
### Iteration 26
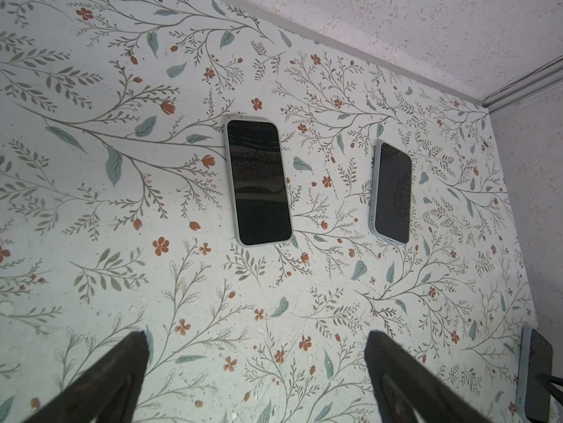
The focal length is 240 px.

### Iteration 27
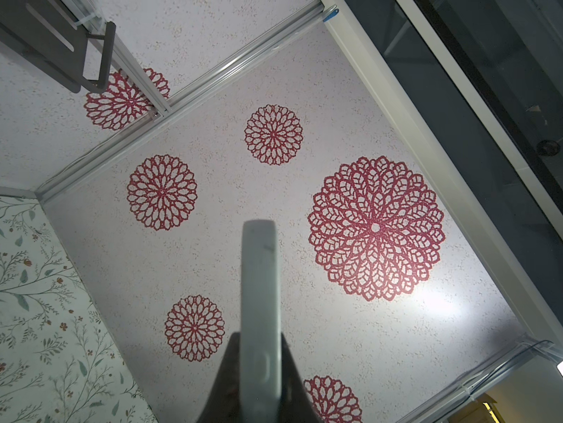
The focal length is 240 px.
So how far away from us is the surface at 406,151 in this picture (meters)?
Approx. 0.733 m
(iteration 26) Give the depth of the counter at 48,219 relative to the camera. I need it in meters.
Approx. 0.195 m
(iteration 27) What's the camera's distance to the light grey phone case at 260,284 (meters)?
Approx. 0.069 m
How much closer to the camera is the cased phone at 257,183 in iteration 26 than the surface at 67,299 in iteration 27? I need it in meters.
0.215 m
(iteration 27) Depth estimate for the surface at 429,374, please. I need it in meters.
Approx. 0.708 m
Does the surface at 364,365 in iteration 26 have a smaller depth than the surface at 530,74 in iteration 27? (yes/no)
Yes
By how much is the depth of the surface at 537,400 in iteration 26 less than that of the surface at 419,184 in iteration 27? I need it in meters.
0.275 m
